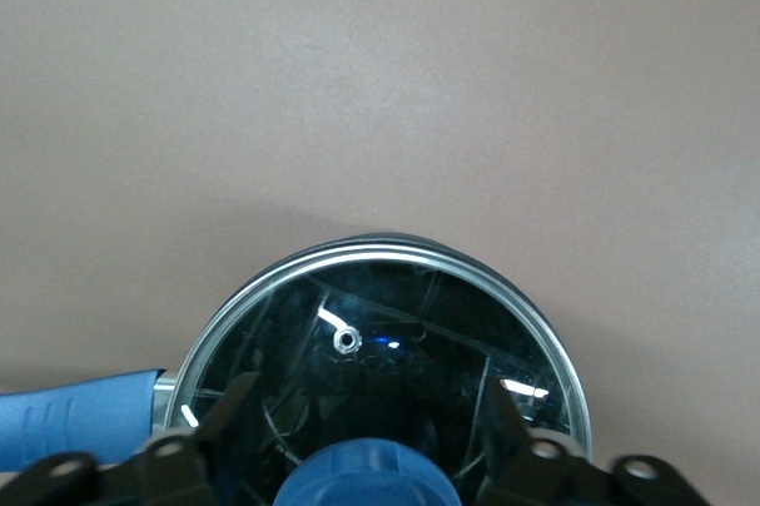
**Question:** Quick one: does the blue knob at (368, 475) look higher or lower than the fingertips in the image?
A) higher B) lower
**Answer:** B

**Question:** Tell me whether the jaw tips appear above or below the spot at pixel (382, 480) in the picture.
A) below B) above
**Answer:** B

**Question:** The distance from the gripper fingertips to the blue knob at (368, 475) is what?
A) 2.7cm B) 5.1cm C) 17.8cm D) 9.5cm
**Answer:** A

